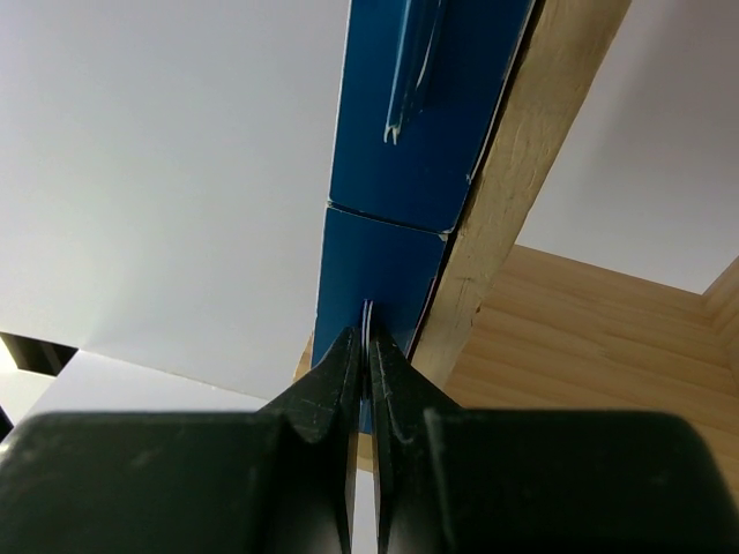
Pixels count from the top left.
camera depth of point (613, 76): 36 centimeters.
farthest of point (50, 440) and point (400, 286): Point (400, 286).
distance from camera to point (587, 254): 47 centimeters.
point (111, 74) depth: 43 centimeters.
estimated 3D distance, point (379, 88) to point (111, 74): 45 centimeters.
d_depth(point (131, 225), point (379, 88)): 47 centimeters.
